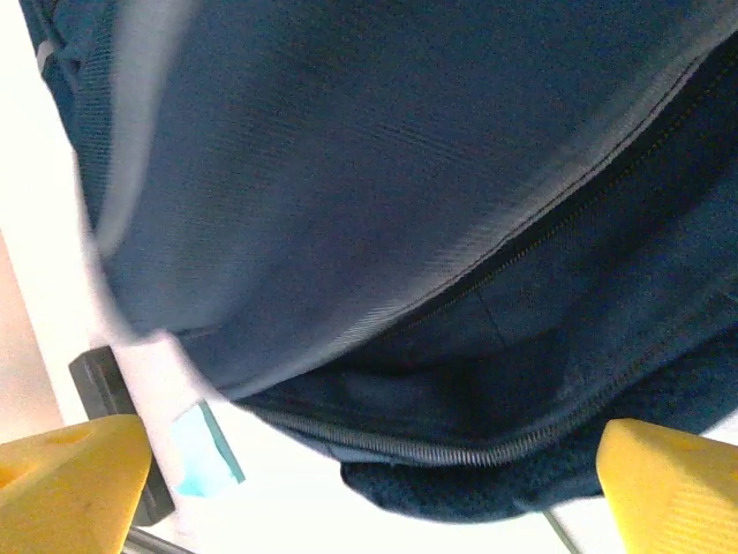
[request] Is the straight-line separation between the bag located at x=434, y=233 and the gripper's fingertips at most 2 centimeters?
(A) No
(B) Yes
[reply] (A)
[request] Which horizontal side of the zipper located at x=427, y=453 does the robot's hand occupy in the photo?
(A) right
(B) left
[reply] (B)
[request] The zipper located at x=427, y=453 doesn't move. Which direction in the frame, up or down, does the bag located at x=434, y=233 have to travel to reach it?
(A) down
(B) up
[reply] (A)
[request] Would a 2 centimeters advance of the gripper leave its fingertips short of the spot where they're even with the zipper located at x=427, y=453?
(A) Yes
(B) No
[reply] (A)
